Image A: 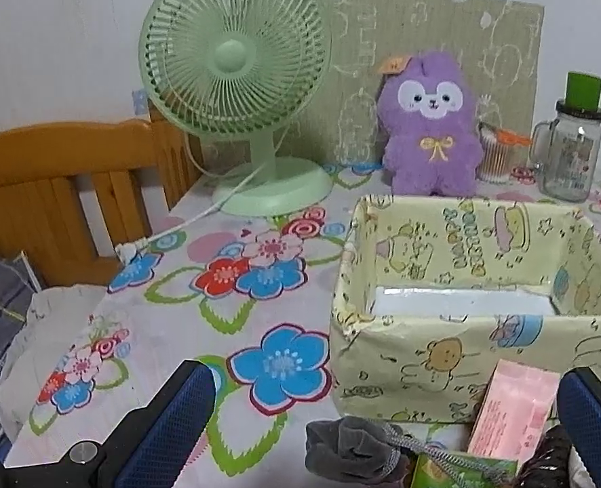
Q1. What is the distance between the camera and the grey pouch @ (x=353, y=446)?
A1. 20.7 cm.

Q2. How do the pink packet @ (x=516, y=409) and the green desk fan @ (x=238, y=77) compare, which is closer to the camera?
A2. The pink packet.

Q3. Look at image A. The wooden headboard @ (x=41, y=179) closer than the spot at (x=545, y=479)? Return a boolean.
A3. False

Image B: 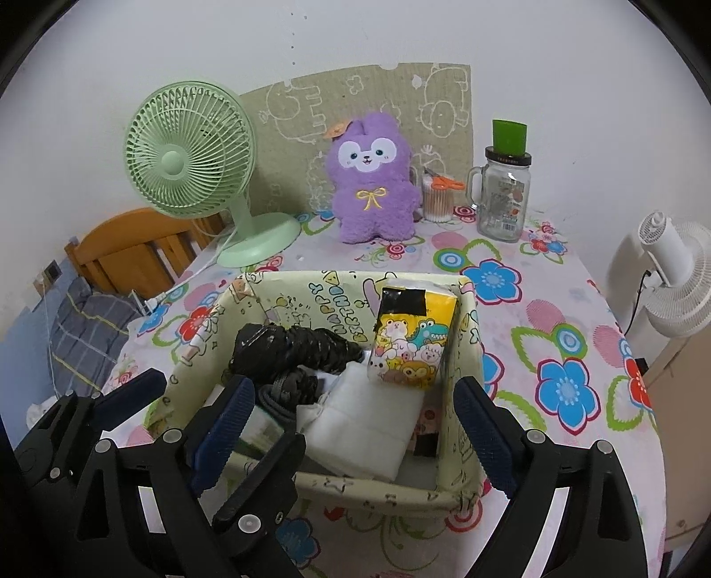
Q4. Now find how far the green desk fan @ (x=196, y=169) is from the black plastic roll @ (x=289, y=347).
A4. 28.0 cm.

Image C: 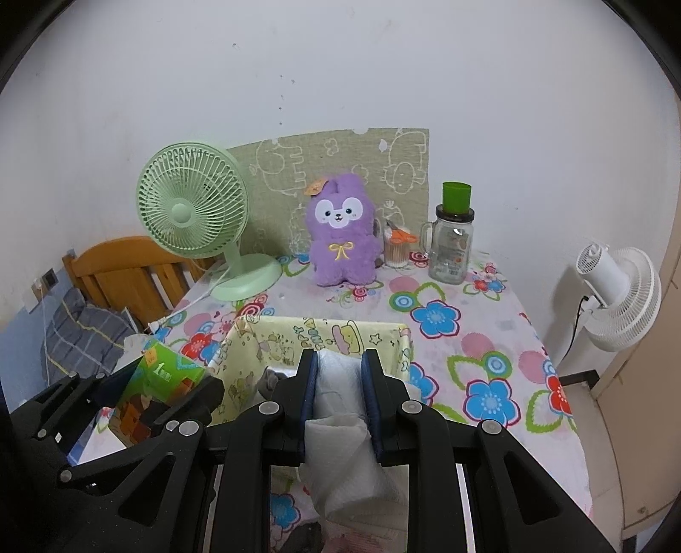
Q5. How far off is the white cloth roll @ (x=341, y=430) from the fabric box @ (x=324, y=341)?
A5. 22.1 cm.

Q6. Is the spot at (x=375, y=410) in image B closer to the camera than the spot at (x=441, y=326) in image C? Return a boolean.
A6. True

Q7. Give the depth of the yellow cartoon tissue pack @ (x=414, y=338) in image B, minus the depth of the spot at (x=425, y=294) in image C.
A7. -27.8 cm.

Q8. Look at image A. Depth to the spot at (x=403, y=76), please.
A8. 54.6 cm.

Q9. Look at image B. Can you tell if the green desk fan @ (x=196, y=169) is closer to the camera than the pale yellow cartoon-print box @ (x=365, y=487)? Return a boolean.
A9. False

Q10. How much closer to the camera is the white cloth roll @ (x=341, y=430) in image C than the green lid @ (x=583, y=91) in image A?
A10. 36.5 cm.

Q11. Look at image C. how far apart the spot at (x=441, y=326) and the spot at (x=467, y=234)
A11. 17.3 cm.

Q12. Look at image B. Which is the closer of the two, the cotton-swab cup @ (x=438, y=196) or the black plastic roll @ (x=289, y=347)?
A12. The black plastic roll.

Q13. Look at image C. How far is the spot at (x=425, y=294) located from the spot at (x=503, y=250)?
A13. 29.6 cm.

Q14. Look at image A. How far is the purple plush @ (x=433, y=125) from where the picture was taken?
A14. 51.9 cm.

